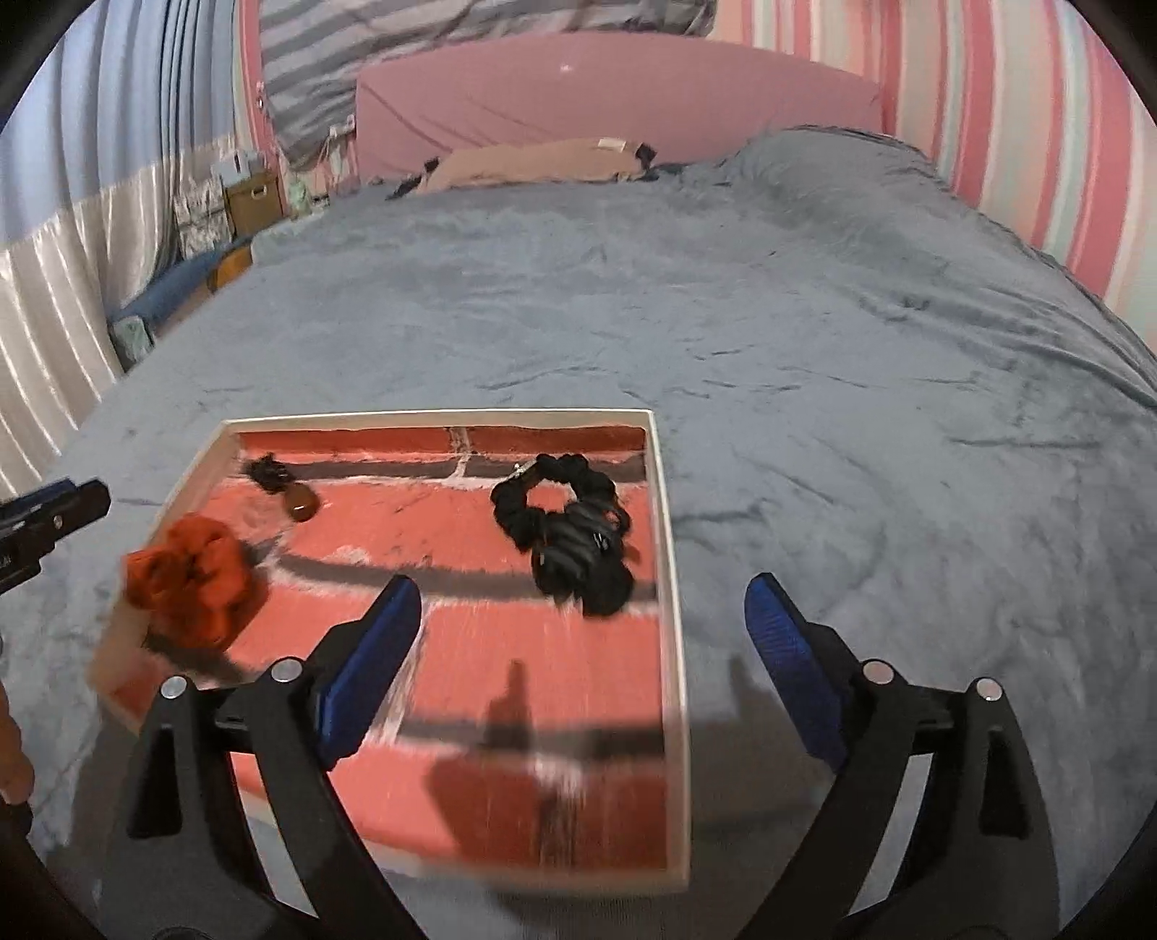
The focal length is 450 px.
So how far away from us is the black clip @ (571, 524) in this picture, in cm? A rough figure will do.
19 centimeters
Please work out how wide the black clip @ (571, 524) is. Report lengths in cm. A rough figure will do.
4 centimeters
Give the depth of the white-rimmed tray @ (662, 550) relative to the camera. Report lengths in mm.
205 millimeters
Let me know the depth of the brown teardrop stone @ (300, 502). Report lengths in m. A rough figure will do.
0.25 meters
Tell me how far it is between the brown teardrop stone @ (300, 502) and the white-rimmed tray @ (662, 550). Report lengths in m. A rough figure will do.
0.22 meters
